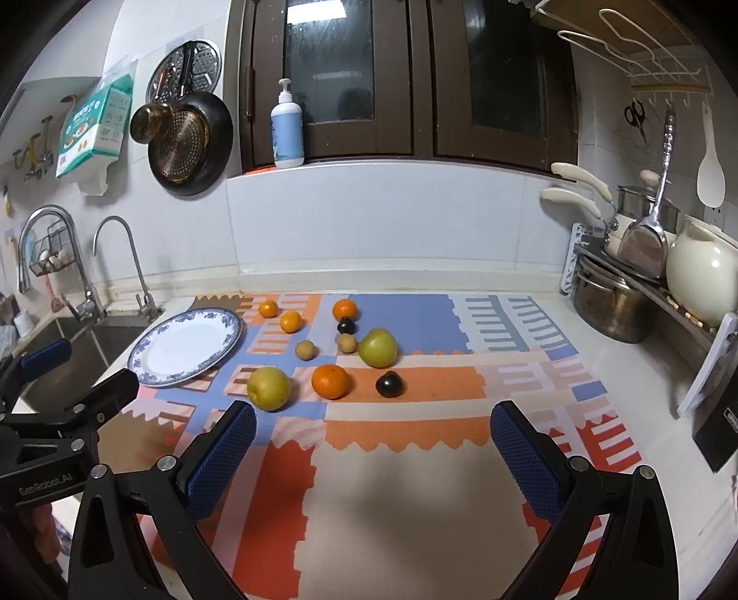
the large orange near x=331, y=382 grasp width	42 mm.
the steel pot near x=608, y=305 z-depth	373 mm.
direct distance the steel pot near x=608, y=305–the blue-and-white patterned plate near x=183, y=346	726 mm.
